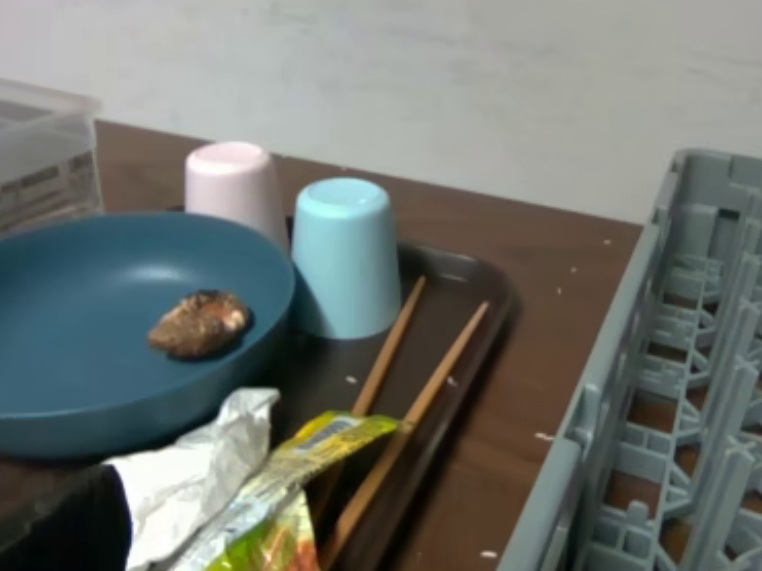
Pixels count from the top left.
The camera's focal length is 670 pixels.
To tap the white tissue at pixel 183,477 on the edge farthest from the gripper, which edge should the gripper aim for, right or left as seen by the camera? Answer: left
Is nudging the white tissue at pixel 183,477 to the left in the camera frame the way to close the gap between it and the gripper? Answer: no
